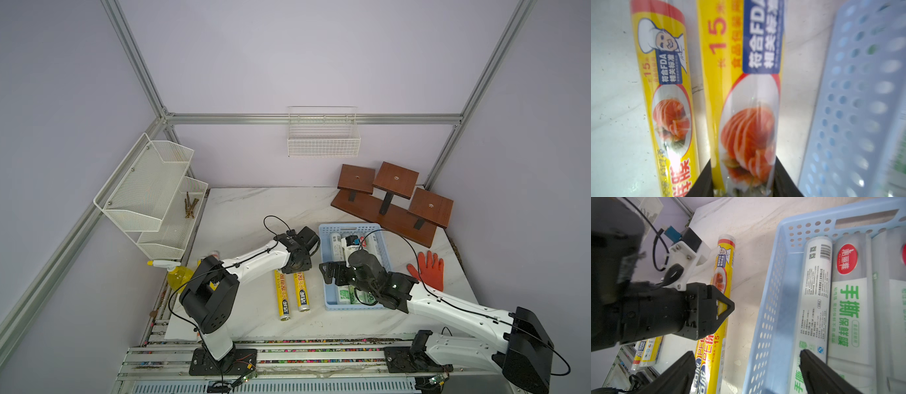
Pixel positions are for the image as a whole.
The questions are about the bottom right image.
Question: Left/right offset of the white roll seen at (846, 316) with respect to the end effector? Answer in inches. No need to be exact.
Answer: It comes to 5 inches to the right.

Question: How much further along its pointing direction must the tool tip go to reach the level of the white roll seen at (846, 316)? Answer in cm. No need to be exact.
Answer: The white roll seen at (846, 316) is 6 centimeters ahead.

